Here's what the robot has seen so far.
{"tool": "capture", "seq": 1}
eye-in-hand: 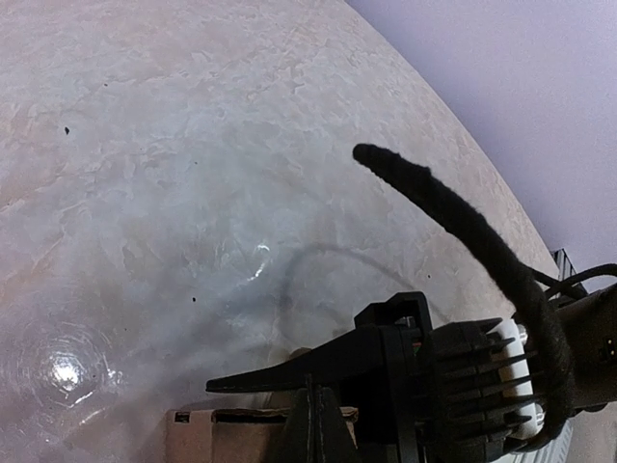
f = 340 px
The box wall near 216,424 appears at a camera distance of 4.1 inches.
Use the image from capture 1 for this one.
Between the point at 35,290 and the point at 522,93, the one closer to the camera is the point at 35,290.
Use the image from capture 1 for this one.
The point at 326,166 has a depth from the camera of 11.3 inches.
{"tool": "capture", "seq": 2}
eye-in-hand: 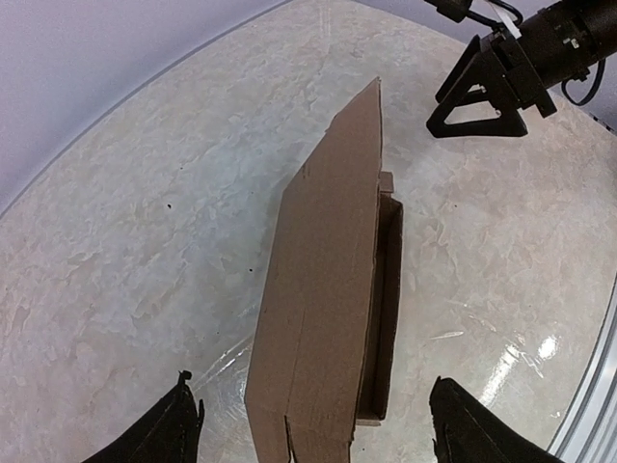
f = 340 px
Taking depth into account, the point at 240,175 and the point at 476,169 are 10.7 inches apart.
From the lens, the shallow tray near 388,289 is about 11.3 inches away.
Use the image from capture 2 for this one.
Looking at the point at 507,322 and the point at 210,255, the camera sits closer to the point at 507,322.
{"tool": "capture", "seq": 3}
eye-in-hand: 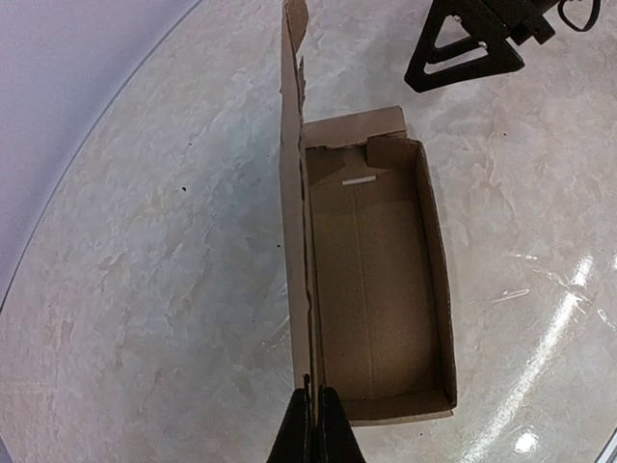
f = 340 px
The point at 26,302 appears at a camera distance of 15.0 inches.
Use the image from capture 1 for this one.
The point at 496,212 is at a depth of 17.1 inches.
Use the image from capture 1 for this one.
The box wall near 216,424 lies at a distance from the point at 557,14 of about 26.3 inches.
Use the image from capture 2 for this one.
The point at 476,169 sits 14.1 inches from the camera.
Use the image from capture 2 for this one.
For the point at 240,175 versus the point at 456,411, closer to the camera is the point at 456,411.
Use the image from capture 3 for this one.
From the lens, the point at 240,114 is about 13.4 inches away.
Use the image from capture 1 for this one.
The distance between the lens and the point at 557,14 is 14.7 inches.
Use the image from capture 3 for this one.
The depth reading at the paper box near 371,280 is 9.8 inches.
